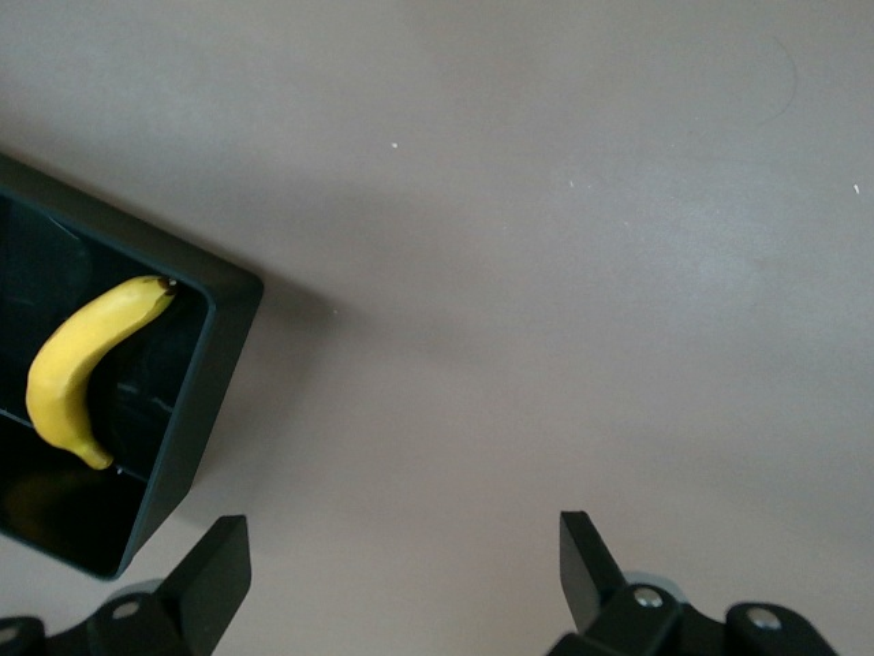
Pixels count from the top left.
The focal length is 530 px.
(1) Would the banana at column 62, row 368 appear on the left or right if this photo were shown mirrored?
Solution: right
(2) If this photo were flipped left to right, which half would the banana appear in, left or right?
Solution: right
